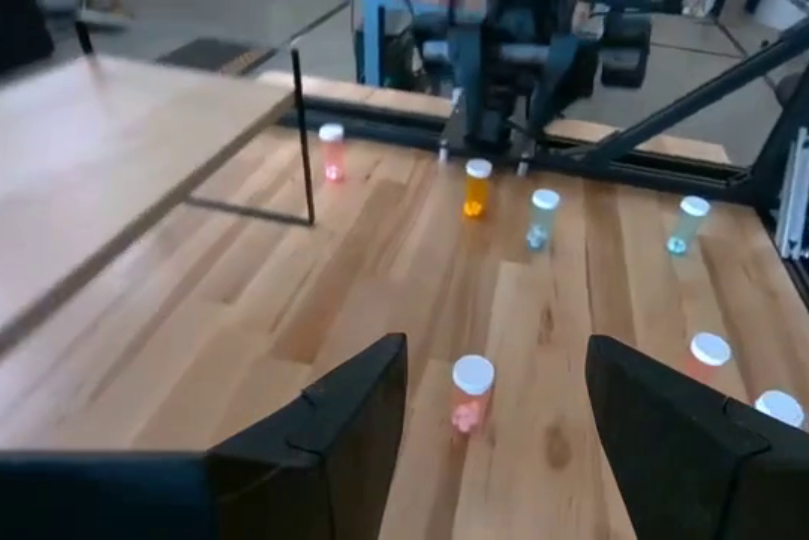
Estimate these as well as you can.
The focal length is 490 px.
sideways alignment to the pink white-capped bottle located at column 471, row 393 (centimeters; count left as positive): 0.5
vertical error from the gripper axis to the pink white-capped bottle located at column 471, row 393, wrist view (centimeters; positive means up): -12.5
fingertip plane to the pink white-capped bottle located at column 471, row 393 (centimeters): 17.3
